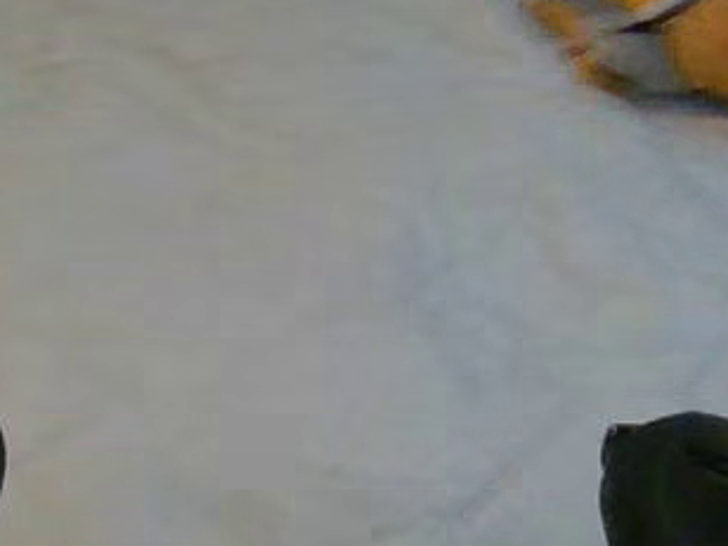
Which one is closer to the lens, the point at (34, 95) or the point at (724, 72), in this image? the point at (724, 72)
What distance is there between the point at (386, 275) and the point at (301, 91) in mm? about 205 millimeters
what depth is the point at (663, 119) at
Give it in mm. about 569 millimeters
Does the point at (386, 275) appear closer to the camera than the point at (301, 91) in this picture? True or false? true
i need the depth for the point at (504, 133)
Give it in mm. about 569 millimeters
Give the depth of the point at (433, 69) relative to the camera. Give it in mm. about 640 millimeters
